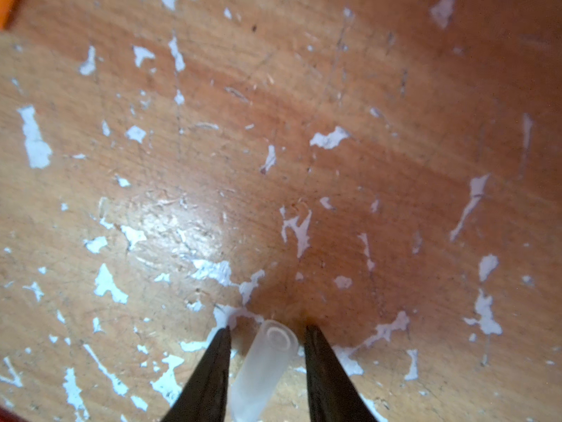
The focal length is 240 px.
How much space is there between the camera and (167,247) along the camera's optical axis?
0.291 feet

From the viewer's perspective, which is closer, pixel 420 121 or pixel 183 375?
pixel 420 121

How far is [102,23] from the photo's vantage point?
0.224 feet

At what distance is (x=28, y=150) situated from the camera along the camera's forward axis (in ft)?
0.258

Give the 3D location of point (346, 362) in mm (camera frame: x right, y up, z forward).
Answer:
(27, -59, 103)

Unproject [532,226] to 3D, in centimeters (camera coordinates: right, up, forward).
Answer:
(8.6, -0.5, 8.7)

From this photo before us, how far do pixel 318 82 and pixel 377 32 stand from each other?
0.021 meters

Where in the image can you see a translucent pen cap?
(262, 368)

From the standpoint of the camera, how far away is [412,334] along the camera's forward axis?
9.9 cm

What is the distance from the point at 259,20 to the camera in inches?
2.71

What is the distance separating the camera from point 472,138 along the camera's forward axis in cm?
7.8

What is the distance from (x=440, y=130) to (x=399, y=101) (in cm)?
1.6

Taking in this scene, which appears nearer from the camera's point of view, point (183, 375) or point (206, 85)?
point (206, 85)

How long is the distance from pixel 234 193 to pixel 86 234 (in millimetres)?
60

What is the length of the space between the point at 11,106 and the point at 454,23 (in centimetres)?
14.4

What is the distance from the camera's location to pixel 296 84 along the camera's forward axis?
74 mm

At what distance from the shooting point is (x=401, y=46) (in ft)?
0.234
